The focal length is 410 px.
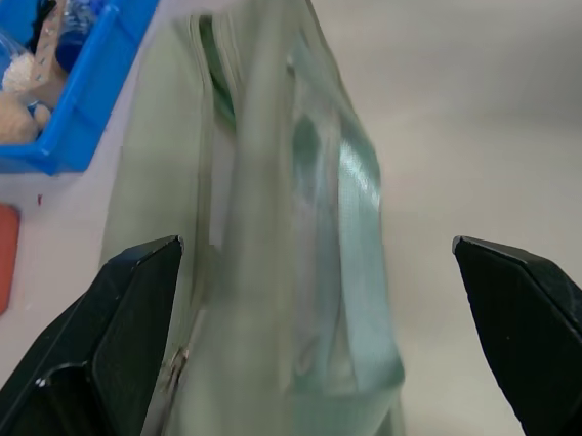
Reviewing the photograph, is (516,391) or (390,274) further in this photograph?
(390,274)

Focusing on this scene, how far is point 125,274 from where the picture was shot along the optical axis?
0.242 ft

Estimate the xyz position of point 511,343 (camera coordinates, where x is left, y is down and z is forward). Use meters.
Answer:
(-0.044, 0.025, 0.079)

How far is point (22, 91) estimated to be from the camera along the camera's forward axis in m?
0.45

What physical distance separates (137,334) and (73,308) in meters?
0.01

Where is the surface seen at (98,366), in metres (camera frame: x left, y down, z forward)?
(0.029, 0.023, 0.060)

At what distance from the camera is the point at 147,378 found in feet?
0.25

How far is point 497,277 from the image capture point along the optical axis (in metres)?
0.09

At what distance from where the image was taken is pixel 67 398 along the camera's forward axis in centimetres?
5.8

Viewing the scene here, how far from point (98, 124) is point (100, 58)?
6.5 centimetres

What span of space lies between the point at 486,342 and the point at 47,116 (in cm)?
49.7

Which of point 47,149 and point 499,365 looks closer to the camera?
point 499,365

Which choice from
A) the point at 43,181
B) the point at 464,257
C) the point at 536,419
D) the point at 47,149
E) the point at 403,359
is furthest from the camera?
the point at 43,181

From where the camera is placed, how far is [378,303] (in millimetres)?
217

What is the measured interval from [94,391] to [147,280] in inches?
0.97

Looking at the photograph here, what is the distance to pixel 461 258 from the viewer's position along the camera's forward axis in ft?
0.34

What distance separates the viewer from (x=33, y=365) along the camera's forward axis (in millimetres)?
58

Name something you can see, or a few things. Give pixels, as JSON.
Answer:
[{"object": "pouch", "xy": [297, 291]}]
